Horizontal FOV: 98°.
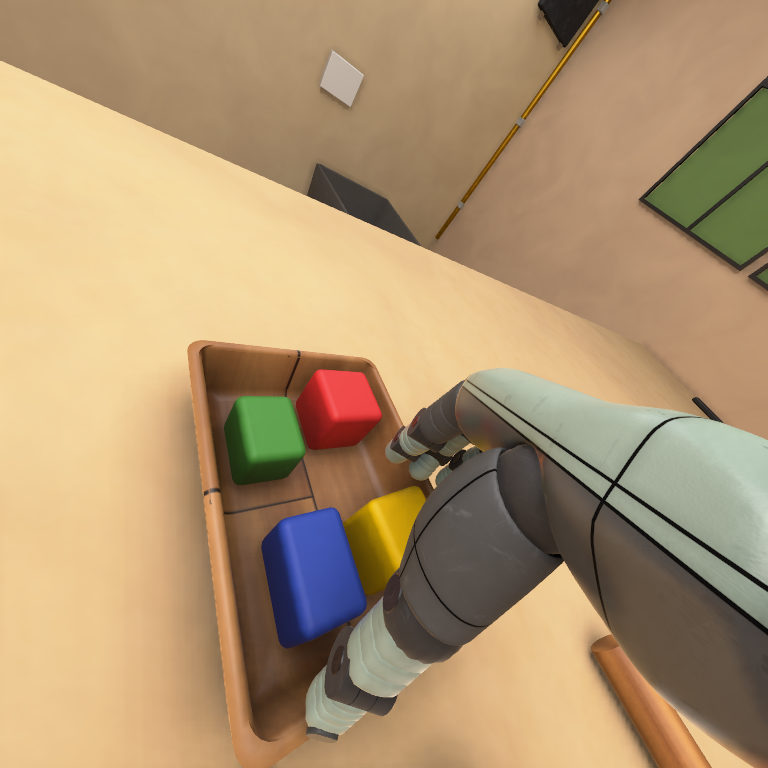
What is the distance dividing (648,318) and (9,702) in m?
2.904

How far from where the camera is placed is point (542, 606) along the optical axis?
0.310 m

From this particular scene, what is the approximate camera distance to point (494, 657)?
0.827ft

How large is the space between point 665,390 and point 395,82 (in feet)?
8.758

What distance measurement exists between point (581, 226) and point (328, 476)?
3074mm

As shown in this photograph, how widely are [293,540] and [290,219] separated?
50.4cm

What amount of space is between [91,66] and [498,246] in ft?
9.864

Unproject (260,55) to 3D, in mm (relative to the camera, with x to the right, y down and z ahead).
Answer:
(-756, -2011, 2024)

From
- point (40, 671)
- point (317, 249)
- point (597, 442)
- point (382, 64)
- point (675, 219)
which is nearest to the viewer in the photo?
point (597, 442)

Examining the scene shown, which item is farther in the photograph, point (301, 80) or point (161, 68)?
point (301, 80)

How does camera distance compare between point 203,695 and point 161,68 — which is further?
point 161,68

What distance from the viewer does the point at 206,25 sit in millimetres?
1849

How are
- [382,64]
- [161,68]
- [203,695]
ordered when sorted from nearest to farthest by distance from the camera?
[203,695] < [161,68] < [382,64]

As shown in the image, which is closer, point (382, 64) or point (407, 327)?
point (407, 327)

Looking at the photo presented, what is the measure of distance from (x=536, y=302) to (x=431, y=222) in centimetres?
271.0

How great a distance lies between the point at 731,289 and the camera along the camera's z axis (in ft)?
6.349

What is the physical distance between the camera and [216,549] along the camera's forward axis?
156 millimetres

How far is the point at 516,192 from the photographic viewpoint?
2.985 meters

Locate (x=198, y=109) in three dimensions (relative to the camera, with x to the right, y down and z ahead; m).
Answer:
(-1.185, -1.754, 2.113)

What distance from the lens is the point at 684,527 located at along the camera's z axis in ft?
0.172

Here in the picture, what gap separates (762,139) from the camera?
1.854 meters

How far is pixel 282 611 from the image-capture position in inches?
6.87

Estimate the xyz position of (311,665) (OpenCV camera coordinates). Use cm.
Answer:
(-3.9, 15.3, 18.0)
